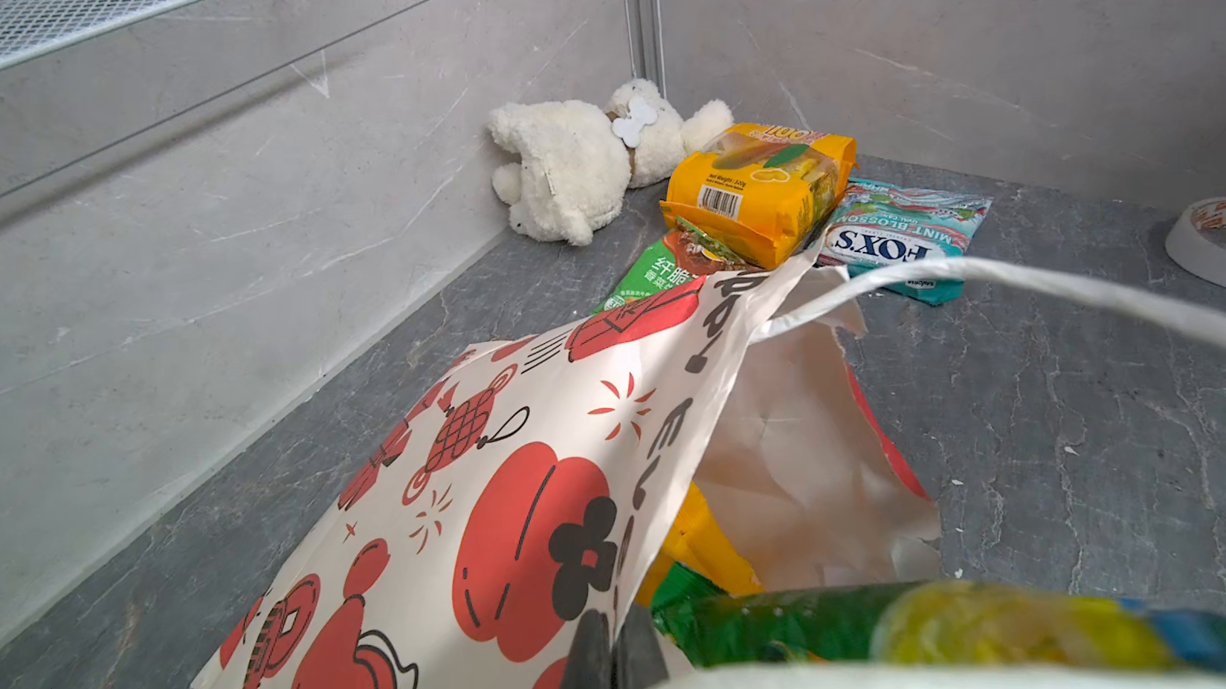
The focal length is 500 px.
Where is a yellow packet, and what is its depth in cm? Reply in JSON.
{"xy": [757, 188], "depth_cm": 46.9}
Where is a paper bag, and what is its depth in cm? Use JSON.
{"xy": [381, 681], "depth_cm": 13.4}
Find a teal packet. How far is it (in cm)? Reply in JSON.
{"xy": [891, 225], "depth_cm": 45.4}
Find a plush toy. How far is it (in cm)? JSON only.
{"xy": [589, 154], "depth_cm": 52.5}
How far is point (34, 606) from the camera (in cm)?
38.3
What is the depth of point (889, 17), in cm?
55.4
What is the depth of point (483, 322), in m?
0.507
